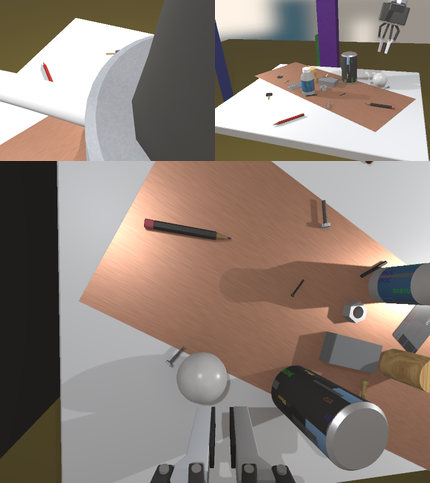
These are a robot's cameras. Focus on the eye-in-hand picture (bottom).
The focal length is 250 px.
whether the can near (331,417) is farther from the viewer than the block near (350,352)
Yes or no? no
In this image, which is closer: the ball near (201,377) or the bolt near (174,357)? The nearer one is the ball.
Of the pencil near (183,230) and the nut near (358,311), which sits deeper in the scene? I think the nut.
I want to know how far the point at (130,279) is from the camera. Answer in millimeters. The point at (130,279) sits about 283 mm away.
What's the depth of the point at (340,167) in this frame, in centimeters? 31.9 cm.
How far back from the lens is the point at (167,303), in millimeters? Looks like 294 mm.
